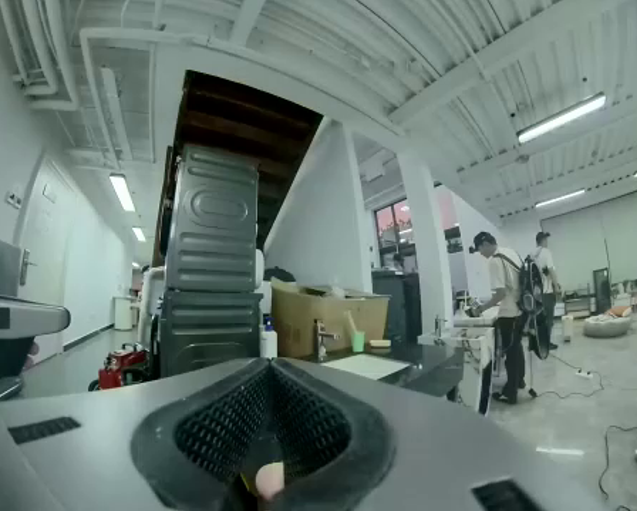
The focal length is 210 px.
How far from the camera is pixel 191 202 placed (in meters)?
0.973

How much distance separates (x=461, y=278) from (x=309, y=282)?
21.828ft

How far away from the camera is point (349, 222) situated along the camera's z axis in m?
1.755

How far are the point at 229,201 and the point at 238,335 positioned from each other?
29.11 inches

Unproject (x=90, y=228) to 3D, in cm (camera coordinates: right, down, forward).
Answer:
(-351.7, -42.0, 217.5)

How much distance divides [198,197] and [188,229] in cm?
19.5

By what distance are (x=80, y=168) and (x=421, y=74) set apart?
13.482 ft

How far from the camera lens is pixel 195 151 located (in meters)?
1.020

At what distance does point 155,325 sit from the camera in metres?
0.854

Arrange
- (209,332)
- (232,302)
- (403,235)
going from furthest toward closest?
(403,235)
(232,302)
(209,332)

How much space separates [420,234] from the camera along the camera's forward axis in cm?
215.7

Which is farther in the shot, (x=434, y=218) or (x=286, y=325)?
(x=434, y=218)

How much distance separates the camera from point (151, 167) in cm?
202.9

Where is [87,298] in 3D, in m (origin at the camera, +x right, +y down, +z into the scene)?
(-3.631, 0.740, 2.184)

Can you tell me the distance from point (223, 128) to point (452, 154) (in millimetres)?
3047

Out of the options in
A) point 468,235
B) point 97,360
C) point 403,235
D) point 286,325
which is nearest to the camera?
point 286,325

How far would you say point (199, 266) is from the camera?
95.7cm

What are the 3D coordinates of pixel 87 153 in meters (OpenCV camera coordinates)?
(-2.551, -1.198, 1.409)

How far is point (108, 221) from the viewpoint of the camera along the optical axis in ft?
9.198

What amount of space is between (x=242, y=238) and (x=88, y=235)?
3.257m

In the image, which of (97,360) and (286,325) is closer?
(286,325)

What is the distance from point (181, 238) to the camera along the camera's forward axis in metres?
0.916

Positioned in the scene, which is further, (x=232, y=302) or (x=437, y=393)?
(x=232, y=302)
